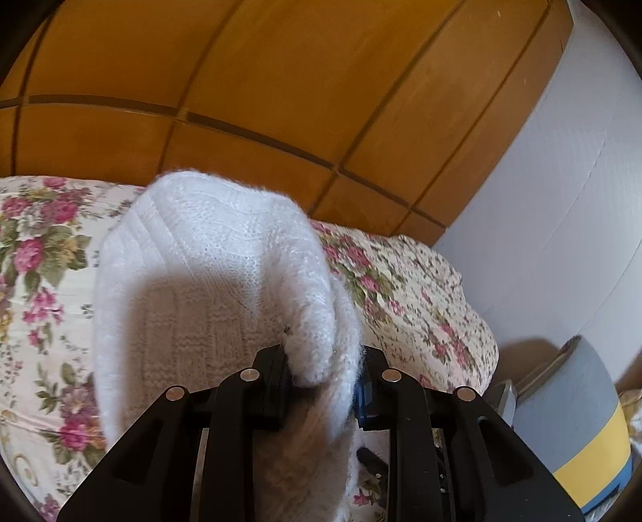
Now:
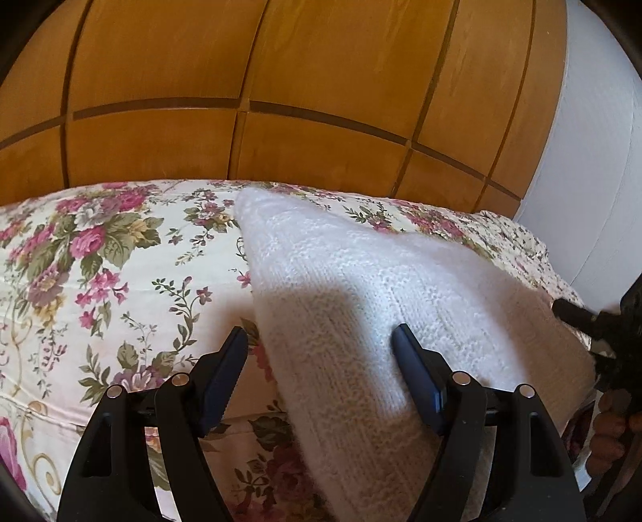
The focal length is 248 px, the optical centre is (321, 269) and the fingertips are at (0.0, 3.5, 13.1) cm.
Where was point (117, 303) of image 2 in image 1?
[55, 324]
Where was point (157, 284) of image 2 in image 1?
[85, 309]
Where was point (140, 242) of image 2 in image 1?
[71, 263]
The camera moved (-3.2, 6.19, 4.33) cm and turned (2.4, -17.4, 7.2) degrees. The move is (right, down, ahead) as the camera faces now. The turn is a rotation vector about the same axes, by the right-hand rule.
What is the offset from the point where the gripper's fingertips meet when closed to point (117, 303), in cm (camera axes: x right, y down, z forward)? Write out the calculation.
In image 1: (55, 324)
Lens distortion: too large to triangulate
Depth ≈ 15.2 cm
Right of the camera ≈ -16.9 cm
Down from the camera ≈ 2.8 cm
From the fingertips = (right, down, depth) - fingertips = (-16.9, 2.8, 15.2) - (0.0, 3.5, 13.1) = (-16.9, -0.7, 2.1) cm
Is that point where the fingertips would close? no
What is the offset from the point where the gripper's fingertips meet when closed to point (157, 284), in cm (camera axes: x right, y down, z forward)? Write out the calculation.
In image 1: (85, 309)
Lens distortion: too large to triangulate
Depth ≈ 18.0 cm
Right of the camera ≈ -14.1 cm
Down from the camera ≈ 1.4 cm
From the fingertips = (right, down, depth) - fingertips = (-14.1, 1.4, 18.0) - (0.0, 3.5, 13.1) = (-14.1, -2.1, 4.9) cm
Is that point where the fingertips would close? no
